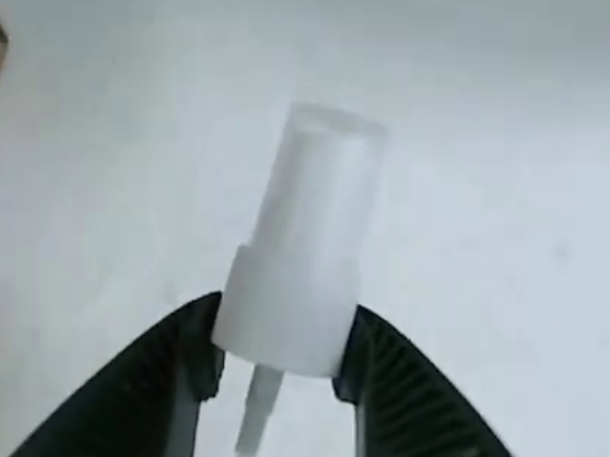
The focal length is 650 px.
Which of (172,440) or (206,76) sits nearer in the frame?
(172,440)

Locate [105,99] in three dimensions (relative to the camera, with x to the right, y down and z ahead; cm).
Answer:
(-7.3, -4.7, 24.0)

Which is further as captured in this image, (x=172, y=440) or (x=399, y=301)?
(x=399, y=301)

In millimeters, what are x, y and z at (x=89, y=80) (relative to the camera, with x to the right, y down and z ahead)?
(-78, -54, 239)

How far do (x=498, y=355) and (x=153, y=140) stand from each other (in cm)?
15.9

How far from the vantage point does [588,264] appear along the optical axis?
0.276 meters

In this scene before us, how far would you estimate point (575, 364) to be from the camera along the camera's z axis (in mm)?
271

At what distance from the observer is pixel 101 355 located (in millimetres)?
232

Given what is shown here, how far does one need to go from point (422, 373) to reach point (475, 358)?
0.160 metres

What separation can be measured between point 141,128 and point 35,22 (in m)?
0.052

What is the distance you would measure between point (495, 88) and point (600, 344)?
11.6cm

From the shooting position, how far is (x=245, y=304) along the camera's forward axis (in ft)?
0.403

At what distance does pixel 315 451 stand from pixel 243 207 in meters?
0.095

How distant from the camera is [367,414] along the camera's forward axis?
0.333 ft

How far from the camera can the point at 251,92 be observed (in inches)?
9.89

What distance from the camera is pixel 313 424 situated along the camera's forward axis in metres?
0.245

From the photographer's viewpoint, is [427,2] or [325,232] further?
[427,2]

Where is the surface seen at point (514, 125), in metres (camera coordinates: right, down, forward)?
(0.087, -0.042, 0.272)

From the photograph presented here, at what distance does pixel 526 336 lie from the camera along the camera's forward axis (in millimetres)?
267

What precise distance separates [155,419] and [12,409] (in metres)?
0.153

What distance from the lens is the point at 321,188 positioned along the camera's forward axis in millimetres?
126
